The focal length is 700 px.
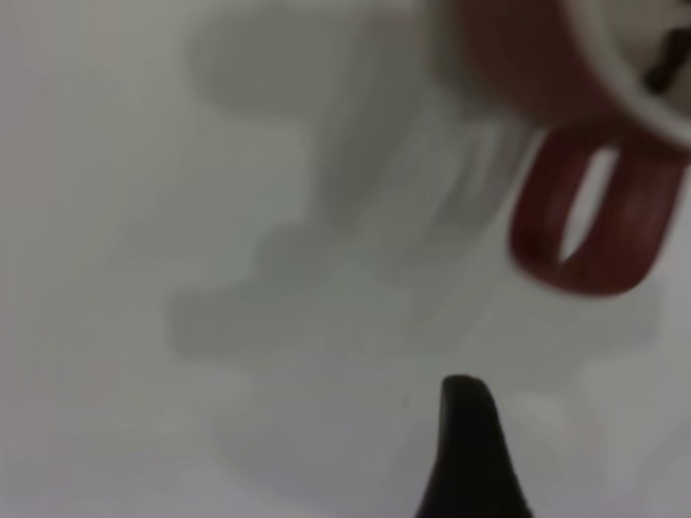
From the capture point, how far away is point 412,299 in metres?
0.225

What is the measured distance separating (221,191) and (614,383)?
5.63 inches

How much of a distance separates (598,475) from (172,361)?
0.150 metres

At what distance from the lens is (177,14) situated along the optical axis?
0.205m

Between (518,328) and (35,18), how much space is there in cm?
17.5

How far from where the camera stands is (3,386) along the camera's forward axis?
0.234 metres

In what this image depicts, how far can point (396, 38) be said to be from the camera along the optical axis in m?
0.207

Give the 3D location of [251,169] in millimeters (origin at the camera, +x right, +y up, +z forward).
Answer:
(-29, 28, 216)

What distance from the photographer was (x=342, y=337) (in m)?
0.229

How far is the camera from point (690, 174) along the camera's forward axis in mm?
216

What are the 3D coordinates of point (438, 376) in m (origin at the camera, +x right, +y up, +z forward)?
(0.031, -0.039, 0.232)

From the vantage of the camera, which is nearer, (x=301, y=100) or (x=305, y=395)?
(x=301, y=100)

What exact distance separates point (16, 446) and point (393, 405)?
0.421 ft

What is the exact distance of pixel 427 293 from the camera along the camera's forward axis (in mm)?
225

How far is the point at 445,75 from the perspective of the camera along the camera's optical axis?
209 mm

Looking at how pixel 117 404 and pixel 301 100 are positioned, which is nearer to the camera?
pixel 301 100

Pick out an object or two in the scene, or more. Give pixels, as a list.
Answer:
- handle (591, 225)
